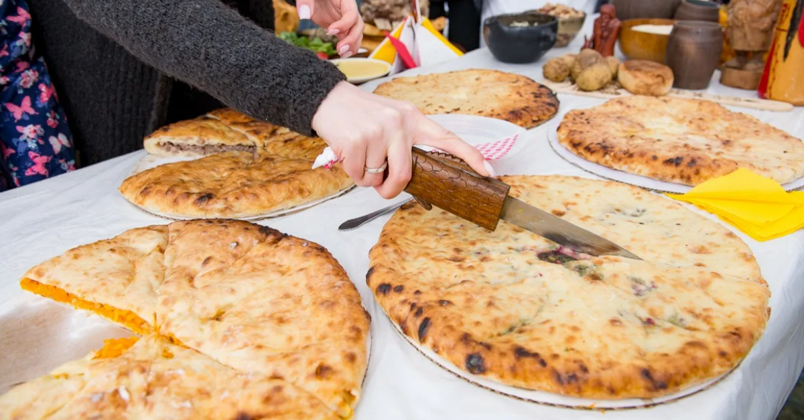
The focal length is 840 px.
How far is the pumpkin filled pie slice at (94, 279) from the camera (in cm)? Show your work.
Opposite edges: (20, 280), (163, 279)
Actual span ≈ 15.1 cm
Apparent span = √((163 − 20)² + (280 − 279)²) = 143 px
Distance = focal length × actual span ÷ apparent span = 840 × 15.1 ÷ 143 = 88.7 cm
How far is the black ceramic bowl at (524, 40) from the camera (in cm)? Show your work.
Opposite edges: (482, 34), (557, 34)
Actual span ≈ 13.8 cm
Apparent span = 557 − 482 = 75 px
Distance = focal length × actual span ÷ apparent span = 840 × 13.8 ÷ 75 = 154.6 cm
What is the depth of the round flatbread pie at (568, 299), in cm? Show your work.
Opposite edges: (368, 261), (768, 312)
Actual span ≈ 39.9 cm
Apparent span = √((768 − 368)² + (312 − 261)²) = 403 px
Distance = focal length × actual span ÷ apparent span = 840 × 39.9 ÷ 403 = 83.2 cm
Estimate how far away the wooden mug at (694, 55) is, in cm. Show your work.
Opposite edges: (694, 20), (694, 90)
Actual span ≈ 11.3 cm
Apparent span = 90 − 20 = 70 px
Distance = focal length × actual span ÷ apparent span = 840 × 11.3 ÷ 70 = 135.6 cm
